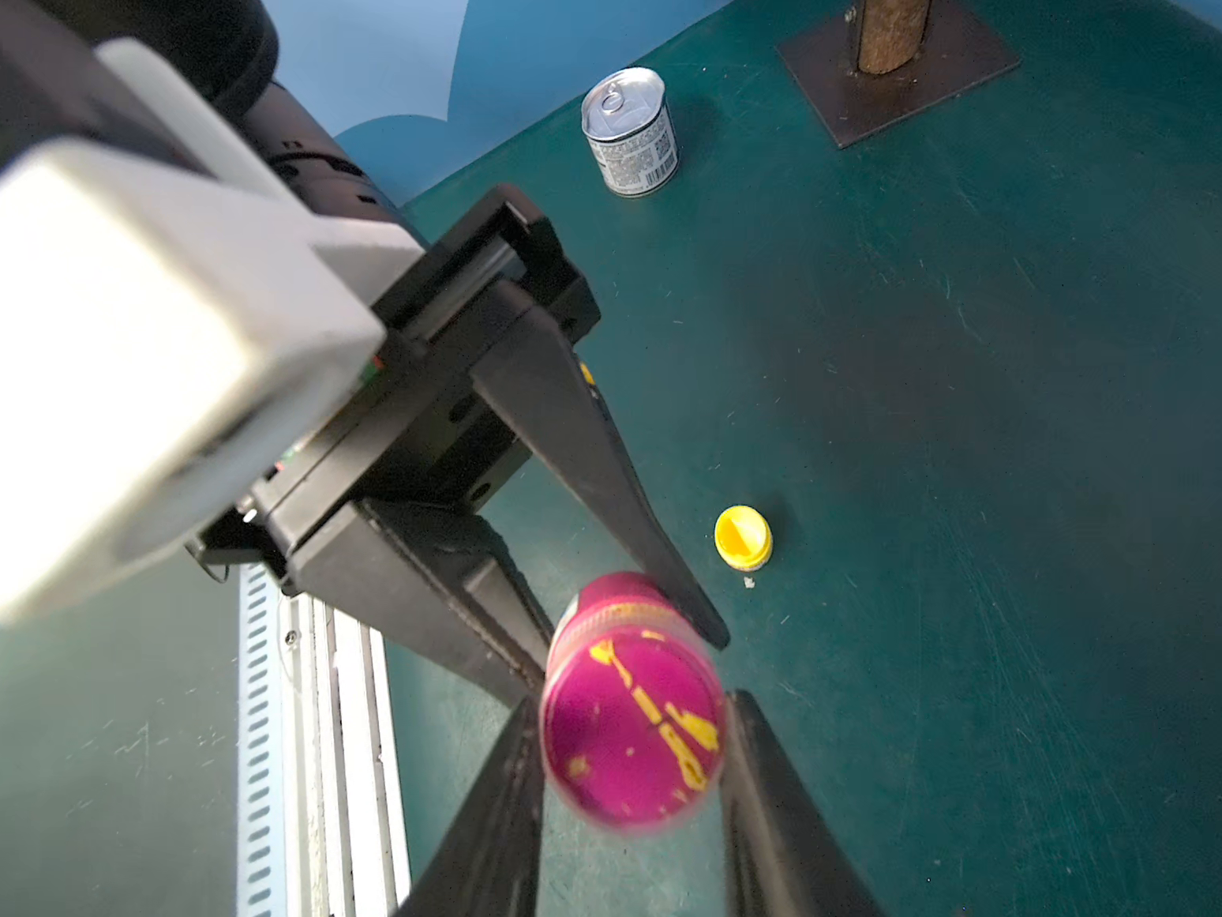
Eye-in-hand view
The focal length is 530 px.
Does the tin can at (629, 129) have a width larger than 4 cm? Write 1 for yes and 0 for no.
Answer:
1
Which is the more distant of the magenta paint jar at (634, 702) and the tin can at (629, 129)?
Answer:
The tin can, it's more distant.
